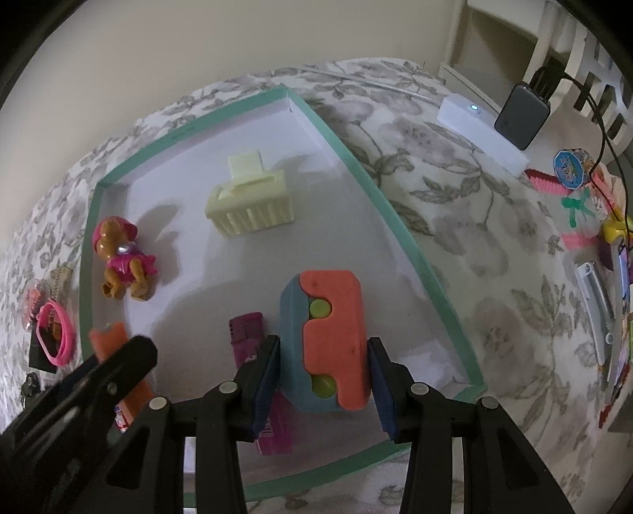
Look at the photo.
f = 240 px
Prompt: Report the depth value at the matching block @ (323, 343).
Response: around 10.7 cm

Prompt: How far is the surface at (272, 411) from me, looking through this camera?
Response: around 10.9 cm

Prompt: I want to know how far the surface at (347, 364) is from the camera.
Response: around 10.2 cm

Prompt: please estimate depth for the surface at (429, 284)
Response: around 11.9 cm

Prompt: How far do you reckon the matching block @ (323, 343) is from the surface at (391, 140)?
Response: around 18.8 cm

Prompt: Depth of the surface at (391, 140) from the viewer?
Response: around 19.0 cm

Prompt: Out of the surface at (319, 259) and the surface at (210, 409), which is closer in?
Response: the surface at (210, 409)

